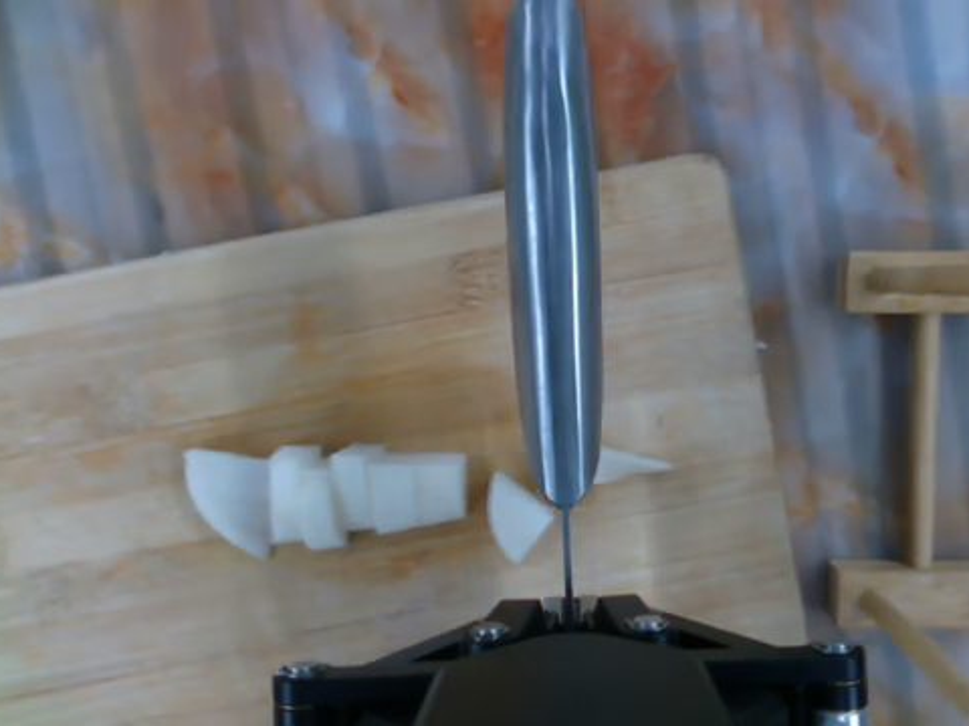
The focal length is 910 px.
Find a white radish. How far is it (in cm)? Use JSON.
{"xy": [227, 476], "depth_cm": 31.2}
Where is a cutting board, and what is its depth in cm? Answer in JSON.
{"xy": [319, 333], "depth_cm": 31.8}
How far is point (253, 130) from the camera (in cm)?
32.9
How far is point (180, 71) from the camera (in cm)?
32.7
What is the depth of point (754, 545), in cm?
32.5
